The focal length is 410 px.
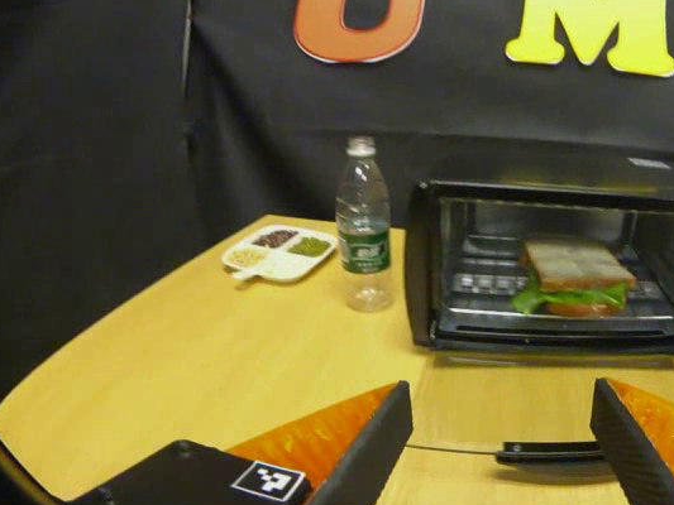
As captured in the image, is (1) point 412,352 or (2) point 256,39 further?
(2) point 256,39

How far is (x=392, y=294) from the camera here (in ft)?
1.590

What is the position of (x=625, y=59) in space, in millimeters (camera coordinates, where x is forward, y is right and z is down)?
(521, 496, -414)

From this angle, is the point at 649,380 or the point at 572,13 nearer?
the point at 649,380

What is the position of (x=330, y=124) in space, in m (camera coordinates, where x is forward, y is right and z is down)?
(0.770, -0.026, -0.280)

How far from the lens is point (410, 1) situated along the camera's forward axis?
632 millimetres

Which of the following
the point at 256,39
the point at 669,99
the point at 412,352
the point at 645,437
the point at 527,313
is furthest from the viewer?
the point at 256,39

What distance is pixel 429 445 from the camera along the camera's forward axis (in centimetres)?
28.5

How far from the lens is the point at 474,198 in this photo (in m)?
0.304

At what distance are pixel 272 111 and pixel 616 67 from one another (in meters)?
0.693

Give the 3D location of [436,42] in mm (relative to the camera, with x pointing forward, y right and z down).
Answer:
(646, 152, -444)

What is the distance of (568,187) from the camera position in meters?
0.275

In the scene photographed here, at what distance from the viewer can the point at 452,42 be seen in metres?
0.637

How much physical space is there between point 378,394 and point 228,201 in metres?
0.844

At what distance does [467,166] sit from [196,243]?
734mm

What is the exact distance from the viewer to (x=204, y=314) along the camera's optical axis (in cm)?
49.5

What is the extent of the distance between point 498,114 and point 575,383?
0.565 meters

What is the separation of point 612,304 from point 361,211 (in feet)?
0.905

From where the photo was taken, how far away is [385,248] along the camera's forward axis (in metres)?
0.449

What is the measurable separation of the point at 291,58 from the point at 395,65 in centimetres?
22.1

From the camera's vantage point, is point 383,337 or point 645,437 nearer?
point 645,437

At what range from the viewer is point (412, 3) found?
63.2 cm

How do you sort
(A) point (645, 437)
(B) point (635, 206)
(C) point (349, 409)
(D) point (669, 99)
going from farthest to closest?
(D) point (669, 99)
(B) point (635, 206)
(C) point (349, 409)
(A) point (645, 437)
